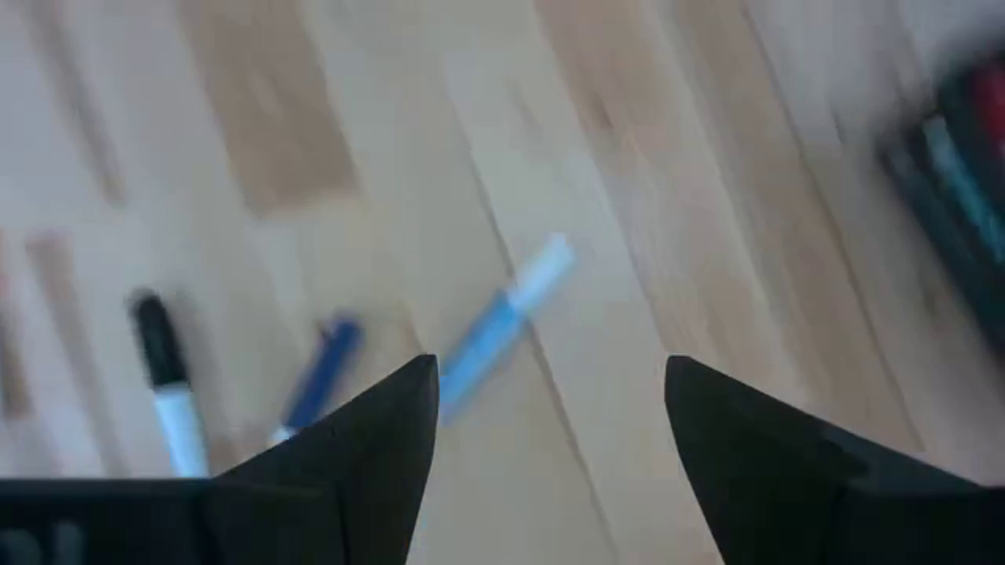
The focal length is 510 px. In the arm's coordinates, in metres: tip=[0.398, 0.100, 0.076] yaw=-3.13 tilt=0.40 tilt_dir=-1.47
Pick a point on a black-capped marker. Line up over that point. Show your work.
Black-capped marker: at (157, 377)
Where the gripper would land: (539, 341)
Gap right in the image ≈ -0.143 m
Gap up in the image ≈ -0.013 m
Image right, in the arm's axes = (cos(yaw), sin(yaw)) = (cos(-3.13), sin(-3.13)) = (-1.000, -0.012)
Image up, in the arm's axes = (-sin(yaw), cos(yaw)) = (0.012, -1.000)
Move = gap right × image right + gap up × image up = -0.143 × (-1.000, -0.012) + (-0.013) × (0.012, -1.000) = (0.143, 0.015) m
Goal = tip + move = (0.398, 0.100) + (0.143, 0.015) = (0.541, 0.115) m
Length of the move = √(0.143² + 0.015²) = 0.144 m
Already lined up (within 0.02 m)? 0.144 ≥ 0.02, so no
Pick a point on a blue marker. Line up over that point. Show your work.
Blue marker: at (503, 320)
Where the gripper would land: (539, 341)
Gap right in the image ≈ -0.014 m
Gap up in the image ≈ 0.007 m
Image right, in the arm's axes = (cos(yaw), sin(yaw)) = (cos(-3.13), sin(-3.13)) = (-1.000, -0.012)
Image up, in the arm's axes = (-sin(yaw), cos(yaw)) = (0.012, -1.000)
Move = gap right × image right + gap up × image up = -0.014 × (-1.000, -0.012) + 0.007 × (0.012, -1.000) = (0.014, -0.007) m
Goal = tip + move = (0.398, 0.100) + (0.014, -0.007) = (0.412, 0.093) m
Length of the move = √(0.014² + (-0.007)²) = 0.016 m
Already lined up (within 0.02 m)? 0.016 < 0.02, so yes
